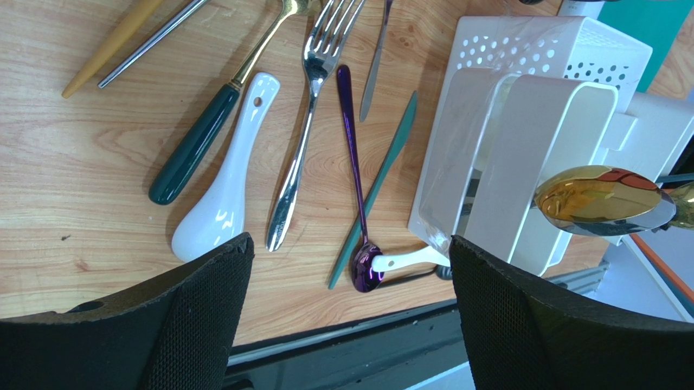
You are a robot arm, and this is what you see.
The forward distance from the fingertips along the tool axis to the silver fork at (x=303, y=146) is 4.4 in.
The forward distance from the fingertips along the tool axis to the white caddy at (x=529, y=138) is 2.9 in.
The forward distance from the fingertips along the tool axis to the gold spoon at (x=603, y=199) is 1.0 in.
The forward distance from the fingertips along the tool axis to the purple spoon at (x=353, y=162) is 4.9 in.
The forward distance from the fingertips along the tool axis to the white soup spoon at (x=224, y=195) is 2.5 in.
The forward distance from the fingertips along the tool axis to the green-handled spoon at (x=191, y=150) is 2.8 in.
